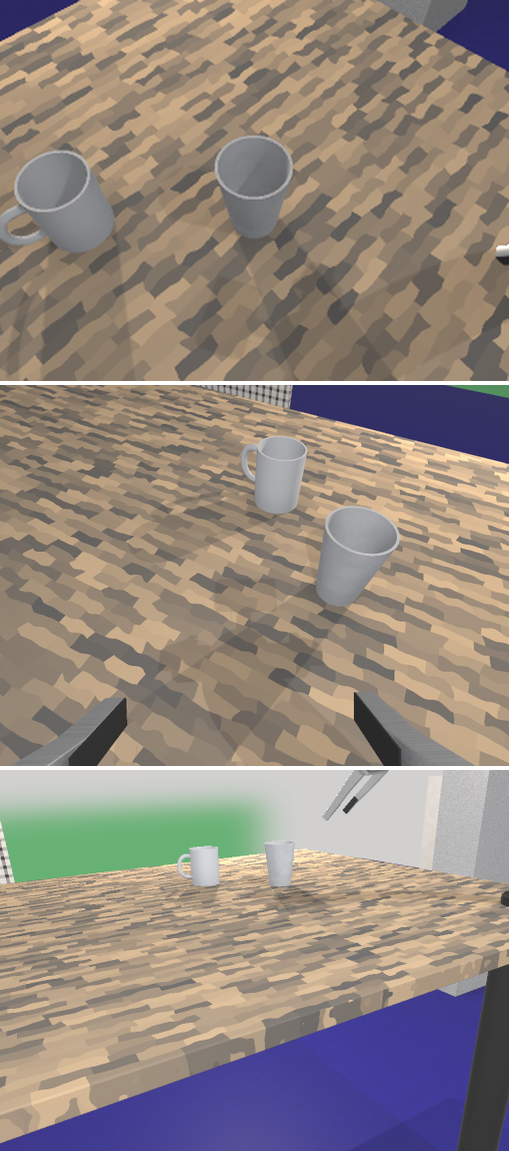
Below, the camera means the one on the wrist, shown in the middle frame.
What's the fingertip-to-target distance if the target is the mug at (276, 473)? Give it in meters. 0.374 m
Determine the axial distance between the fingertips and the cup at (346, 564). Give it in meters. 0.187 m
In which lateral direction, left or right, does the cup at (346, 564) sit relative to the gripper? right
